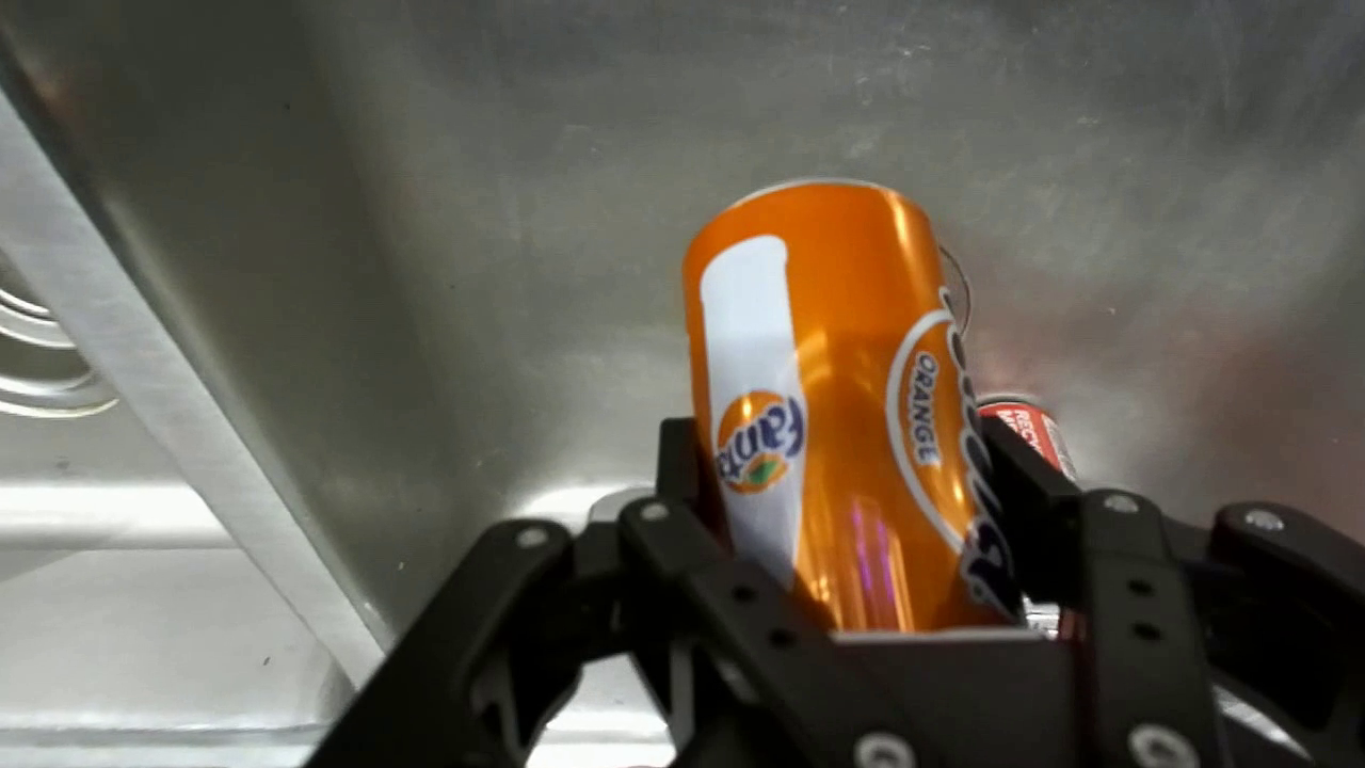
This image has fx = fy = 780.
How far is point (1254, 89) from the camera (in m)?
0.256
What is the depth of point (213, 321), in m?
0.182
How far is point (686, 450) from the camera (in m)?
0.154
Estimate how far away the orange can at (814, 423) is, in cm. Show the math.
Physical size ≈ 5.2 cm
Endpoints: (702, 449), (971, 387)
Apparent size = √((971 - 702)² + (449 - 387)²) = 276 px
Distance = focal length · physical size / apparent size = 780 · 5.2 / 276 = 14.7 cm
